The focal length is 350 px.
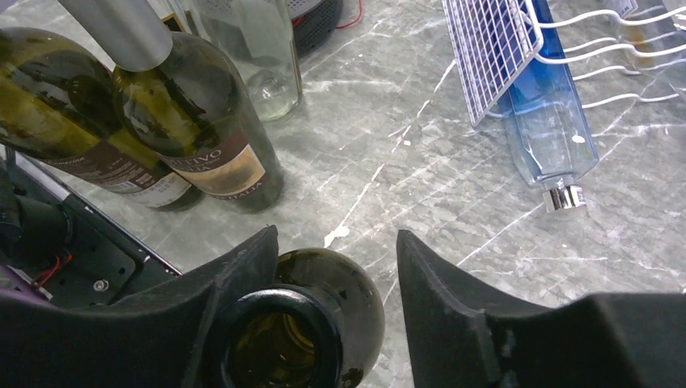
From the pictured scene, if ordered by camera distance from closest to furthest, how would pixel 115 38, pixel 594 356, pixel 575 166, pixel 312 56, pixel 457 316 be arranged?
pixel 594 356 < pixel 457 316 < pixel 115 38 < pixel 575 166 < pixel 312 56

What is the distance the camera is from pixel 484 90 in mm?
370

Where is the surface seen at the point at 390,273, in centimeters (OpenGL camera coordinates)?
(4.2, -8.4, -36.2)

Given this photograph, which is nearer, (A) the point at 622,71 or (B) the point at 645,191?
(B) the point at 645,191

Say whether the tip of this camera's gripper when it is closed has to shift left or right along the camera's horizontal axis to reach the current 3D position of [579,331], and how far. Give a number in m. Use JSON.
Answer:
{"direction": "right", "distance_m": 0.030}

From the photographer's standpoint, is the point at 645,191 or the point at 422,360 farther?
the point at 645,191

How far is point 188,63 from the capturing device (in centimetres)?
18.1

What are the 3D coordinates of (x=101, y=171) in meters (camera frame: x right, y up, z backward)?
(-0.179, 0.015, -0.251)

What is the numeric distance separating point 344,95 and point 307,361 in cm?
36.5

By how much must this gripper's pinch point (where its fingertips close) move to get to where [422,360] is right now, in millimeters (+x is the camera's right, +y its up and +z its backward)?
(26, -28, 52)

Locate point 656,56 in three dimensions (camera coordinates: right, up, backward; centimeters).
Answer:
(38.1, 16.9, -43.1)

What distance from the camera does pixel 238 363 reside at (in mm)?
85

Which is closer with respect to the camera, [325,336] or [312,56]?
[325,336]

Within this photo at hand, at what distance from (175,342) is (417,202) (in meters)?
0.337

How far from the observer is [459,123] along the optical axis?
41.1 centimetres

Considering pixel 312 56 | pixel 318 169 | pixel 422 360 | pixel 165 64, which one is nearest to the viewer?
pixel 422 360

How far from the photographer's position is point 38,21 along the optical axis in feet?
1.438

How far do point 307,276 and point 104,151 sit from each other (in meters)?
0.178

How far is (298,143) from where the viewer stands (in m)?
0.399

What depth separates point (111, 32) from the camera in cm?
14.5

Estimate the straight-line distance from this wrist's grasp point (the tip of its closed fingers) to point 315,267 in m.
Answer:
0.027

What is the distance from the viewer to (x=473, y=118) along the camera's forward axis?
40.8 cm

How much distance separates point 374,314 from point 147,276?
0.284 meters

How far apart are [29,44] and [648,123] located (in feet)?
1.907

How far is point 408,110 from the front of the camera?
1.358 feet

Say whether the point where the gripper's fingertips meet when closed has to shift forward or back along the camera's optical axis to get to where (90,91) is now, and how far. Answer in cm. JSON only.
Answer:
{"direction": "forward", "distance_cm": 6.3}

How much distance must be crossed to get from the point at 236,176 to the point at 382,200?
171 mm
